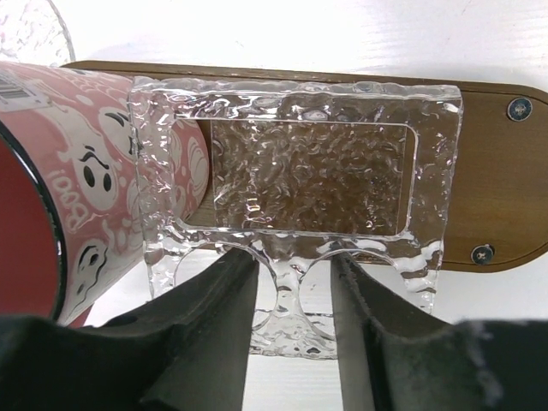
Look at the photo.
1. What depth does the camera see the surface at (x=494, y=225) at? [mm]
190 mm.
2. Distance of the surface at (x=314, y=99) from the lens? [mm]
110 mm.
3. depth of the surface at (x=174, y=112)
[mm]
119 mm.
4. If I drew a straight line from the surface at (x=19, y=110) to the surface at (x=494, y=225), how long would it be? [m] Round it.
0.21 m.
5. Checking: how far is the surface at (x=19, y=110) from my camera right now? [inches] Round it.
4 in.
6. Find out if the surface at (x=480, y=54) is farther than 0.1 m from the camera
Yep.
